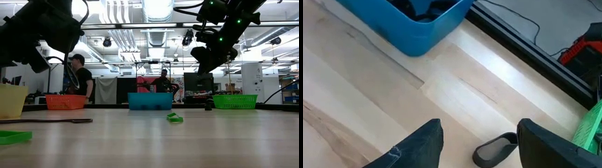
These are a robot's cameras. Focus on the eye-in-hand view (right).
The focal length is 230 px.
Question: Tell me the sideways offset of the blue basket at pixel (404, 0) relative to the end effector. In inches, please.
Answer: Estimate: 3.1 inches left.

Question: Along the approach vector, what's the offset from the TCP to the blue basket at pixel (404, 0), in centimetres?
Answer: Estimated 19.5 centimetres.

